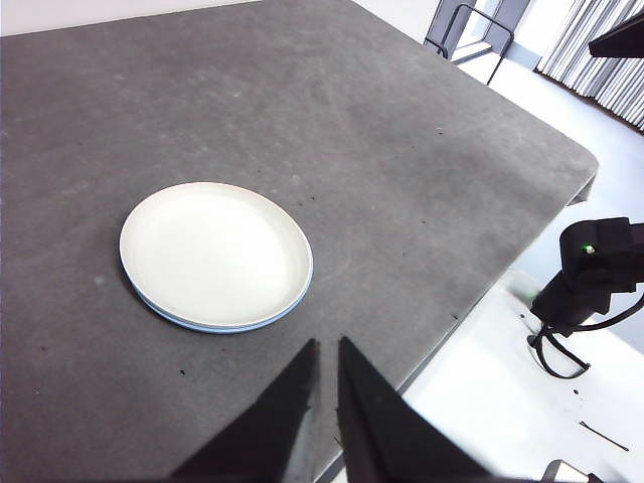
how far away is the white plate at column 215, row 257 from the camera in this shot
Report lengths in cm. 52.9
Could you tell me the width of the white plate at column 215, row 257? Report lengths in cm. 20.7
